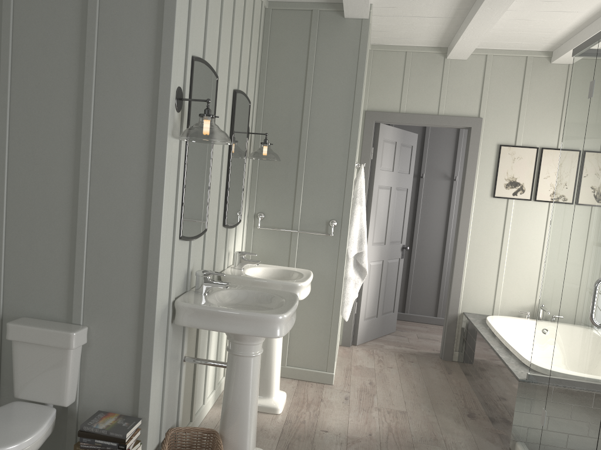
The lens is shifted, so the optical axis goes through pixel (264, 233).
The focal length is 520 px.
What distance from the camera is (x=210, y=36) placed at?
261 centimetres

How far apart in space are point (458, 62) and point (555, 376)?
291cm

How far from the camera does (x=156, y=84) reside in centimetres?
216

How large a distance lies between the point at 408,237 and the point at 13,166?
464 centimetres

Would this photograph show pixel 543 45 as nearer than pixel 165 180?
No

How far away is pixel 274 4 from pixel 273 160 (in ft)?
3.73

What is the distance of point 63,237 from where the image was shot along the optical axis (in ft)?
7.52

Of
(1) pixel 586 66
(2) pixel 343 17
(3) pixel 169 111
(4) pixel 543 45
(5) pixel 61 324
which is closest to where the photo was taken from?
(3) pixel 169 111

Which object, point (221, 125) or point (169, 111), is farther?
point (221, 125)

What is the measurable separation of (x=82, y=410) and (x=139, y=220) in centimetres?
91

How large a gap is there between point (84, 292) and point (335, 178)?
2103 mm

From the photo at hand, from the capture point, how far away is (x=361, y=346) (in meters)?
4.94

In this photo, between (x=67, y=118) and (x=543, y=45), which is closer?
(x=67, y=118)

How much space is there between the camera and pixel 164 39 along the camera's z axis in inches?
83.5

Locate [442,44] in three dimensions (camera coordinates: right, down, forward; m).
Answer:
(1.53, -1.62, 4.46)

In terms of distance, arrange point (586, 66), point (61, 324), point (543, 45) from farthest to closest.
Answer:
point (543, 45) > point (586, 66) > point (61, 324)

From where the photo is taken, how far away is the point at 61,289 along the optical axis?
7.60 ft

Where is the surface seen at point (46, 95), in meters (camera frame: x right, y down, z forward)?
(-0.94, -0.60, 2.25)

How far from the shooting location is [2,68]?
2268 mm

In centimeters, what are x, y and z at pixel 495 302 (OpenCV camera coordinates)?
(206, 62, 463)

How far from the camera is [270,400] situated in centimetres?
337

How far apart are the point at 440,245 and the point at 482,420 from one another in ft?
8.96

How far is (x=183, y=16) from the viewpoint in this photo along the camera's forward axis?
7.26 feet
